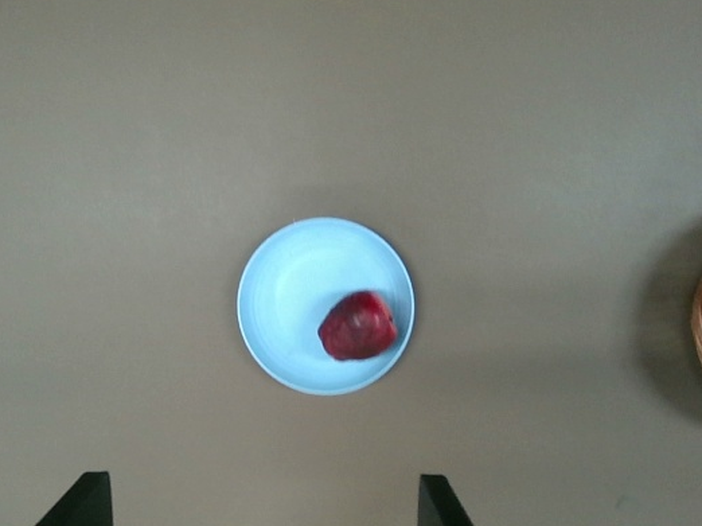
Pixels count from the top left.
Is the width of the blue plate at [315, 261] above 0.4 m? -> no
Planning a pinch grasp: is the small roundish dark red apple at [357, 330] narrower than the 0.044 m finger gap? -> no
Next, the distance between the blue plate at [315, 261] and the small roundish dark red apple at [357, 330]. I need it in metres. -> I get 0.102 m.
